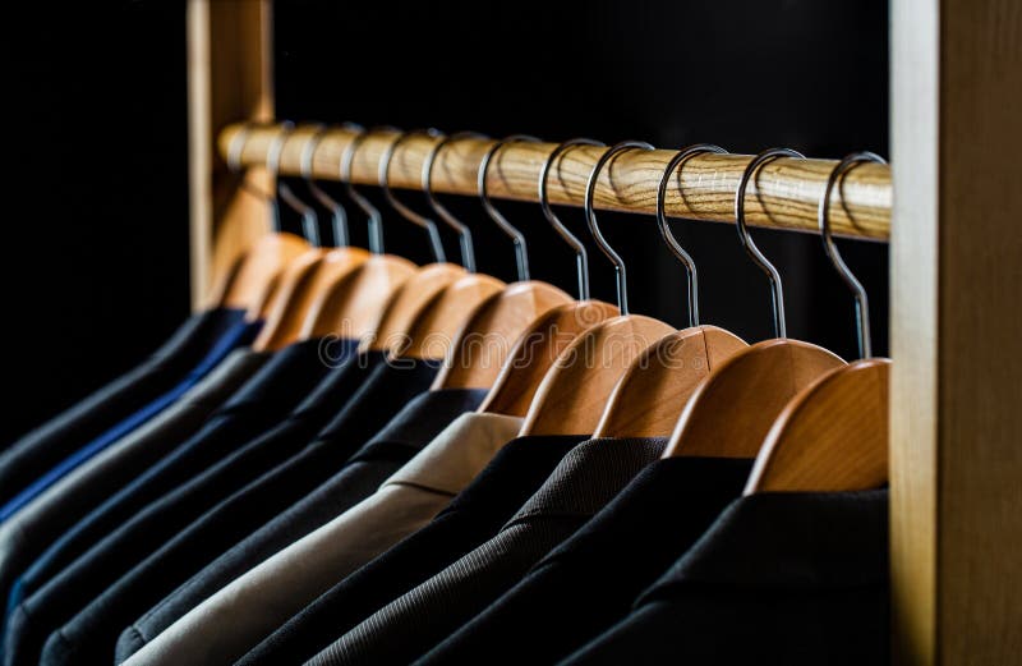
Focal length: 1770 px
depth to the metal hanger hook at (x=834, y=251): 0.943 m.
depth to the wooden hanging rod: 1.067 m.
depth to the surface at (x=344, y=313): 1.363 m.
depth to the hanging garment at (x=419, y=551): 0.970 m.
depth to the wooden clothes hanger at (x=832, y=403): 0.882 m.
